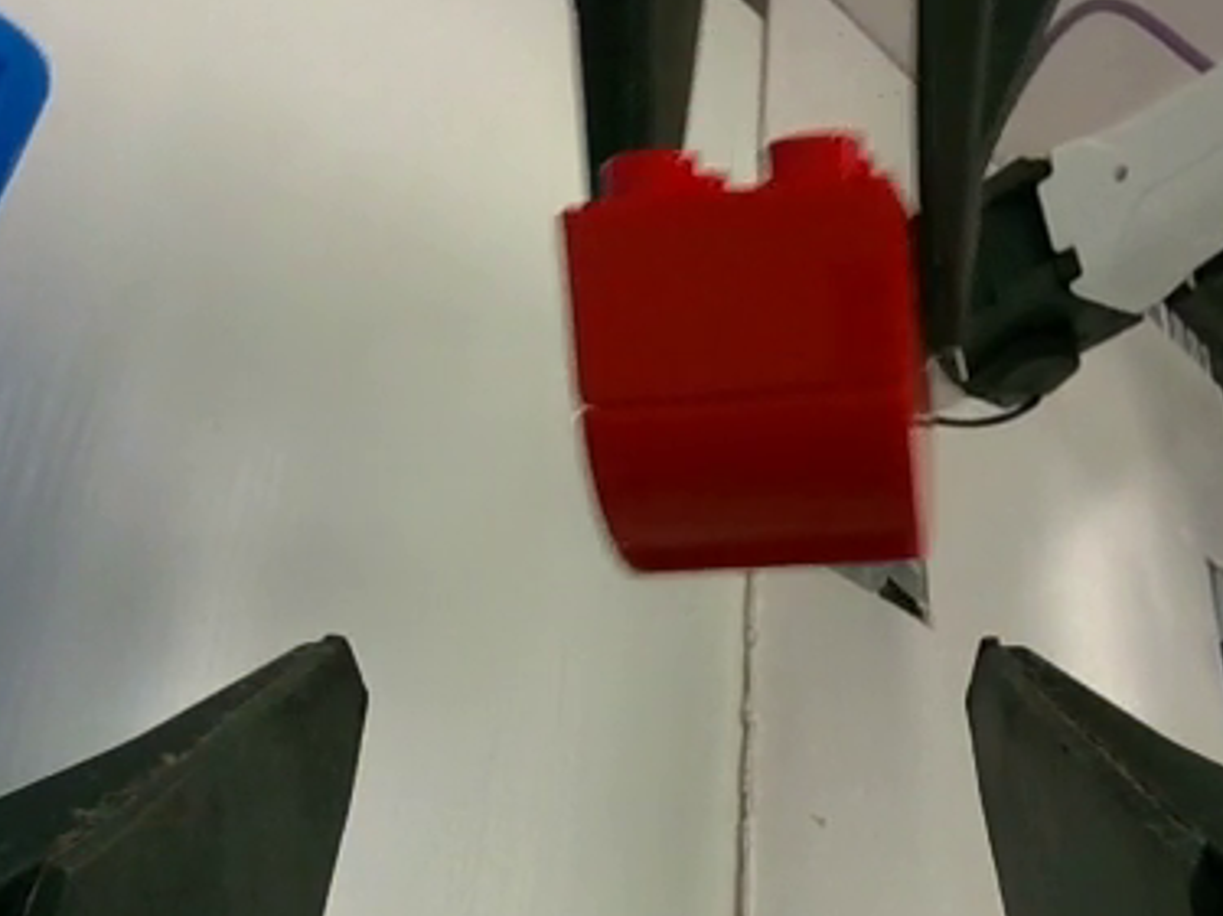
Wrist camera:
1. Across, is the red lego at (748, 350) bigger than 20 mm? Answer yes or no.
yes
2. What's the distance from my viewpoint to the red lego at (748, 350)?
0.118 m
